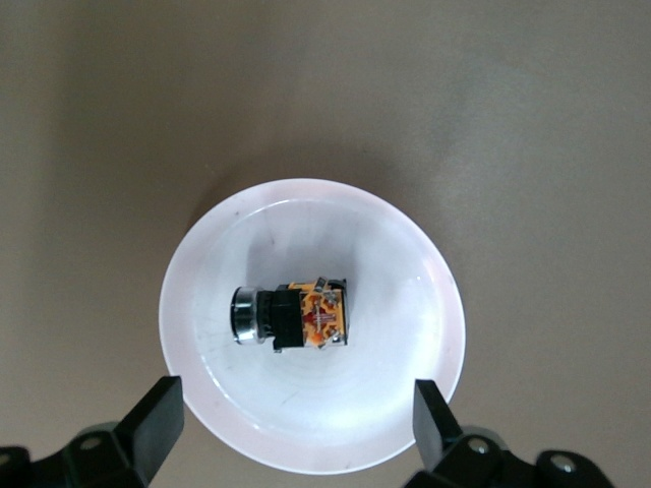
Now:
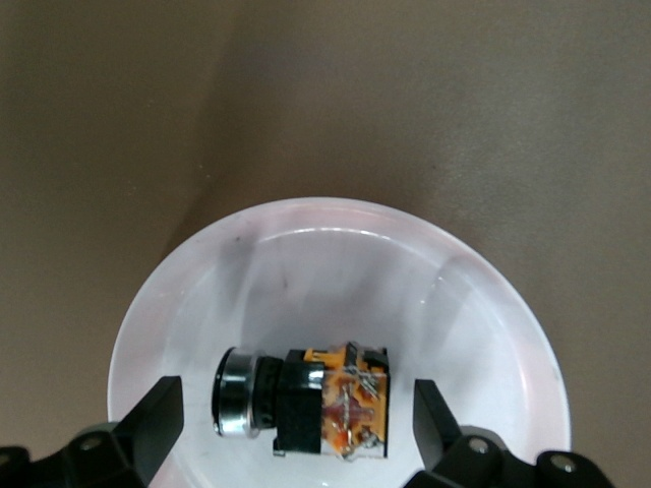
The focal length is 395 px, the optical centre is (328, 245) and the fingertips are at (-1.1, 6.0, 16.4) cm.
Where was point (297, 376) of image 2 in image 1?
[284, 299]
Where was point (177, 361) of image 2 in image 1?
[203, 302]
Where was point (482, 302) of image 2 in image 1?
[404, 242]
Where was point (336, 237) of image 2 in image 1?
[303, 205]
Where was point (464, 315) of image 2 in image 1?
[392, 251]
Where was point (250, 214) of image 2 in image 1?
[244, 194]
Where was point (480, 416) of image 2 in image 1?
[409, 316]
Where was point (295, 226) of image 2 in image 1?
[275, 200]
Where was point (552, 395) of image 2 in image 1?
[451, 295]
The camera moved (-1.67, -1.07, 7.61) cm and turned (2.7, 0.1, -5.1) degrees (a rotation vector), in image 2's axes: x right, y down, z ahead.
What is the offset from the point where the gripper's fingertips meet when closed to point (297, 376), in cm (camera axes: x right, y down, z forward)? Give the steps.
Match in image 1: (284, 299)
Lens distortion: small
Without the rotation = (284, 299) rotated by (-2.7, -0.1, 5.1) degrees = (277, 314)
Shift in y = 314 - 376 = -62 px
Pixels from centre = 314 - 245 = 69 px
Depth = (focal length · move down - pixels from centre · move ahead) / shift = (395 · (-1.07) - 69 · 7.61) / (-62) = (-422.65 - 525.09) / (-62) = -947.74 / (-62) = 15.3 cm
Right of the camera = (x - centre x) · depth / focal length = (297 - 328) · 15.3 / 395 = -1.2 cm
Down from the camera = (y - centre y) · depth / focal length = (376 - 245) · 15.3 / 395 = 5.1 cm
Offset = (right, down, depth) - fingertips = (-1.2, 5.1, 15.3) - (-1.1, 6.0, 16.4) = (-0.1, -0.9, -1.1) cm
Between the fingers? yes
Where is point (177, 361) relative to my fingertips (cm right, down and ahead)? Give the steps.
Match in image 1: (203, 302)
Lens distortion: small
Without the rotation = (203, 302) rotated by (-2.7, -0.1, 5.1) degrees = (196, 310)
Shift in y = 310 - 361 = -51 px
Pixels from centre = 310 - 245 = 65 px
Depth = (focal length · move down - pixels from centre · move ahead) / shift = (395 · (-1.07) - 65 · 7.61) / (-51) = (-422.65 - 494.65) / (-51) = -917.3 / (-51) = 18.0 cm
Right of the camera = (x - centre x) · depth / focal length = (177 - 328) · 18.0 / 395 = -6.9 cm
Down from the camera = (y - centre y) · depth / focal length = (361 - 245) · 18.0 / 395 = 5.3 cm
Offset = (right, down, depth) - fingertips = (-6.9, 5.3, 18.0) - (-1.1, 6.0, 16.4) = (-5.8, -0.7, 1.6) cm
Between the fingers? no
